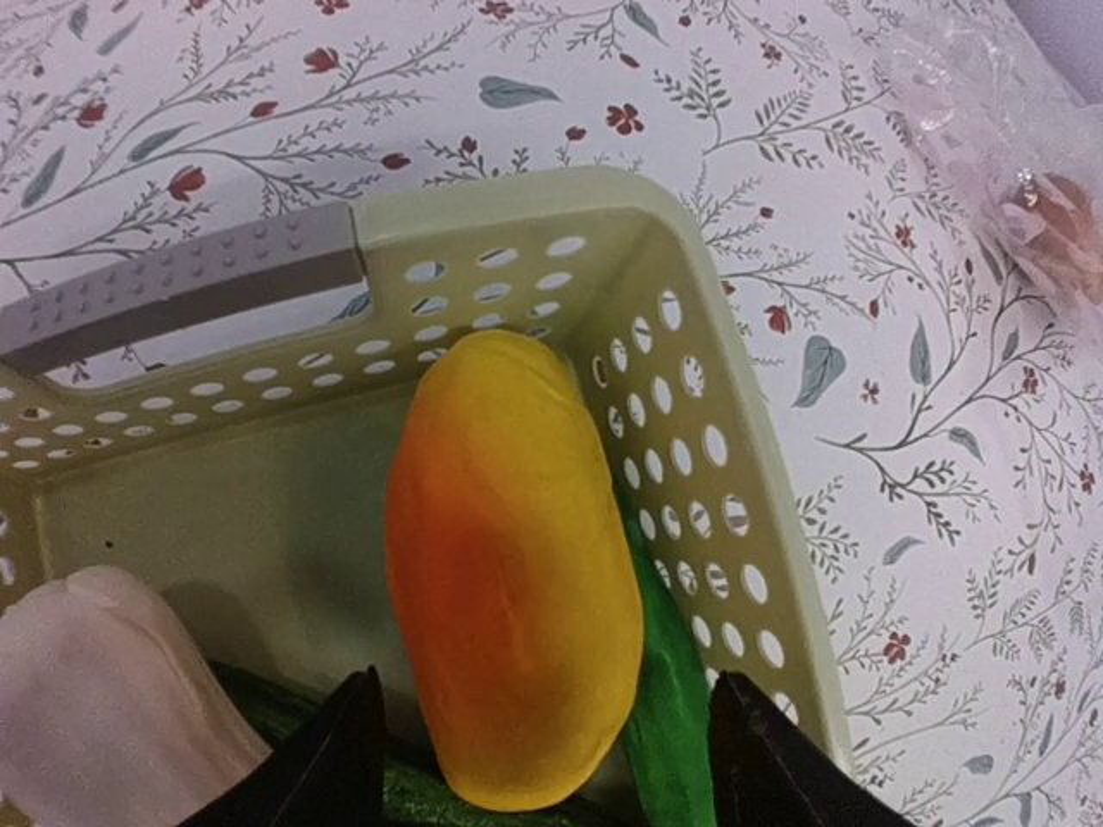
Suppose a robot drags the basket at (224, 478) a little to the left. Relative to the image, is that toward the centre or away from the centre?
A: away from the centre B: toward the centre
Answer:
A
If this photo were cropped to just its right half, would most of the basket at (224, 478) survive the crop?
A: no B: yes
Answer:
A
